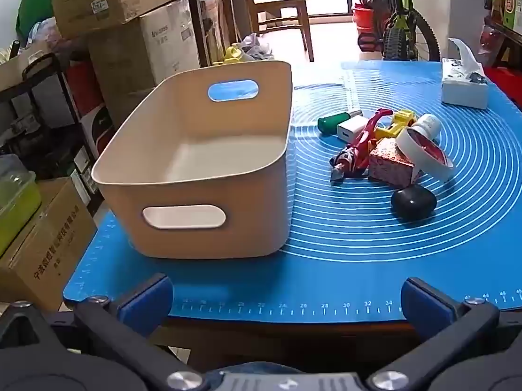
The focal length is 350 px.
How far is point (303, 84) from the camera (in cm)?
70.4
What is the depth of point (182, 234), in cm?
32.4
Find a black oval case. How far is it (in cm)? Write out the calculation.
Pixel: (413, 204)
Edges: (408, 186), (419, 220)
Apparent size = sqrt((419 - 408)^2 + (220 - 186)^2) = 36 px
Actual size ≈ 4.0 cm
Distance = focal length * actual size / apparent size = 350 * 4.0 / 36 = 38.9 cm
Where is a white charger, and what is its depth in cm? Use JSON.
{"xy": [350, 129], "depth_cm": 49.6}
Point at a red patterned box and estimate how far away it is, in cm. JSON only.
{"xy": [392, 168], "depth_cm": 40.9}
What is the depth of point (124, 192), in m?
0.287
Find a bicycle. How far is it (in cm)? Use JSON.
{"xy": [401, 16], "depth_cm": 108.2}
